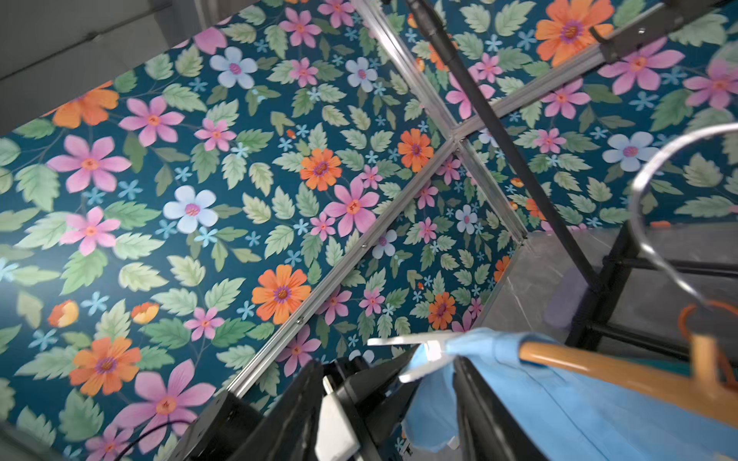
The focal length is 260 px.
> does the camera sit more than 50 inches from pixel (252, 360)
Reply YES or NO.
NO
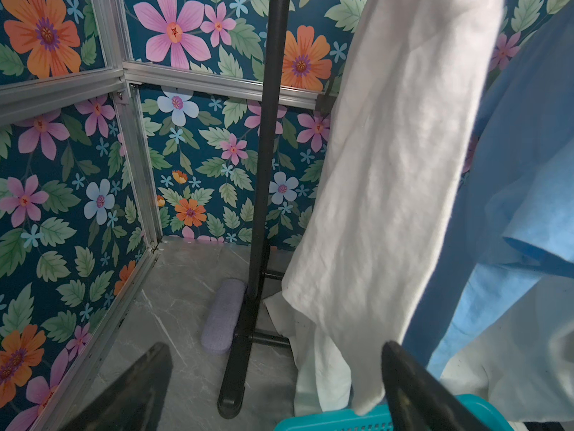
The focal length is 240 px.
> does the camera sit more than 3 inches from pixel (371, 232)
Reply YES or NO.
YES
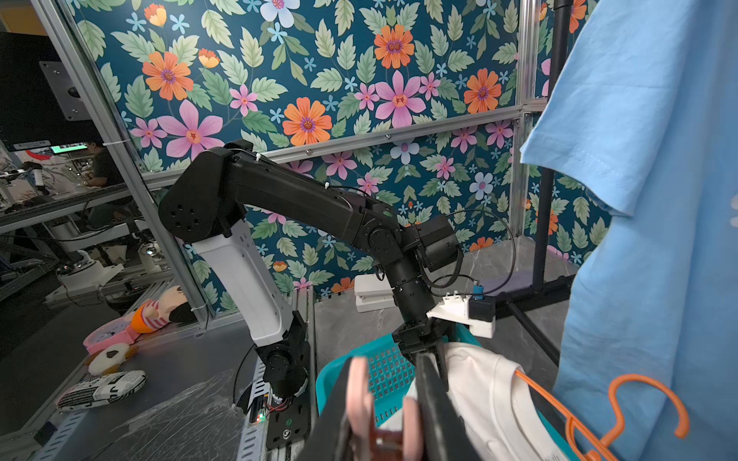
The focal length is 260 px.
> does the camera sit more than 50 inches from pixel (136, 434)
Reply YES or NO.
NO
